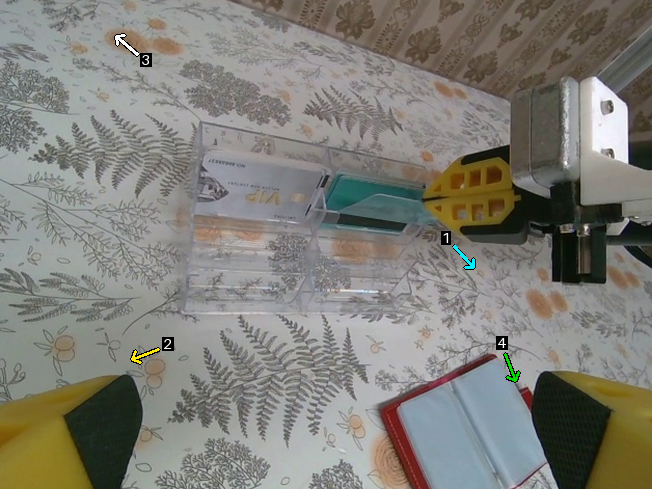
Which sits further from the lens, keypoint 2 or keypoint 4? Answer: Keypoint 4
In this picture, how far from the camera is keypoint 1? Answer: 47.7 centimeters
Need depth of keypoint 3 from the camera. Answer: 42.9 centimeters
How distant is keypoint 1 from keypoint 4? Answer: 13.2 centimeters
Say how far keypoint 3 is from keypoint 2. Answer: 35.1 centimeters
